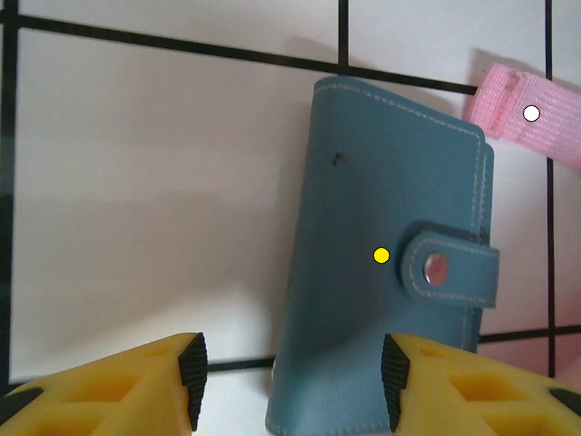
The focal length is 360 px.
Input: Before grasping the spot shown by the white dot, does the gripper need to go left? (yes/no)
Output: No
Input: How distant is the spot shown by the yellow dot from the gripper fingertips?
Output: 1.5 inches
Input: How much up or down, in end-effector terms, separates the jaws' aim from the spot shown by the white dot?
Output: Up by 1.9 inches
